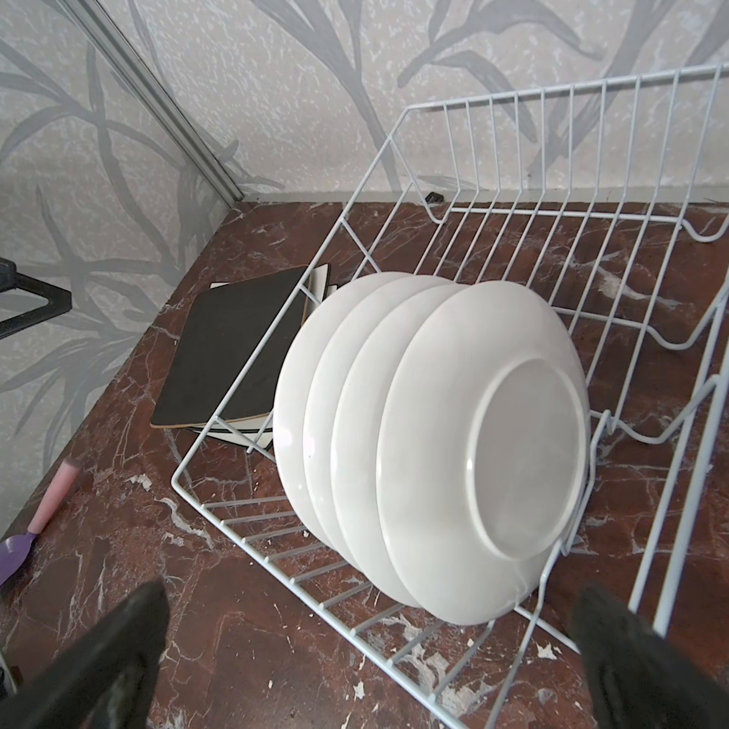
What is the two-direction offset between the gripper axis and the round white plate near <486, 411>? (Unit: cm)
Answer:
6.8 cm to the right; 3.1 cm down
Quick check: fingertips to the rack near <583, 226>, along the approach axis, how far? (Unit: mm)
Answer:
379 mm
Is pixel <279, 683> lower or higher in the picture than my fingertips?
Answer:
Lower
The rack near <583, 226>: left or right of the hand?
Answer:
Right
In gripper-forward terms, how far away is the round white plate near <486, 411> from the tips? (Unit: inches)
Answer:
4.9 in
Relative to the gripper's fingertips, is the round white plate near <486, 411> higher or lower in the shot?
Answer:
Higher
